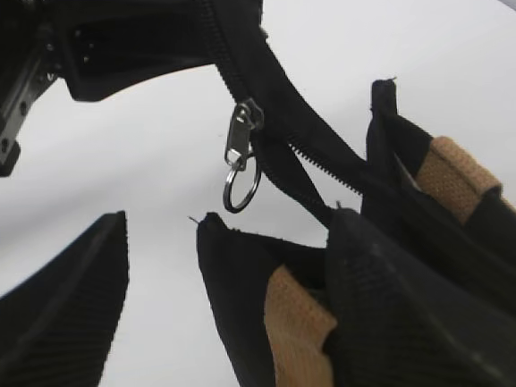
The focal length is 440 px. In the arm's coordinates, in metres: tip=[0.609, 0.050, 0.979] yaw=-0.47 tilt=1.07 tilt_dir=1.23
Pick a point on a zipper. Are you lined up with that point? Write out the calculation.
Zipper: pixel (239, 75)
Where the gripper would land if lowered vertically: (299, 379)
Error right in the image ~ 0.006 m (measured parallel to the ground, though from here the point appears left of the landing spot)
Error up in the image ~ 0.063 m
Image right, in the arm's axes = (cos(yaw), sin(yaw)) = (cos(-0.47), sin(-0.47)) = (0.892, -0.453)
Image up, in the arm's axes = (-sin(yaw), cos(yaw)) = (0.453, 0.892)
Move = error right * image right + error up * image up = 0.006 * (0.892, -0.453) + 0.063 * (0.453, 0.892) = (0.034, 0.053) m
Goal = tip + move = (0.609, 0.050) + (0.034, 0.053) = (0.643, 0.103) m
Distance to move = sqrt(0.034**2 + 0.053**2) = 0.063 m
Lined up (within 0.02 m)? 0.063 >= 0.02, so no
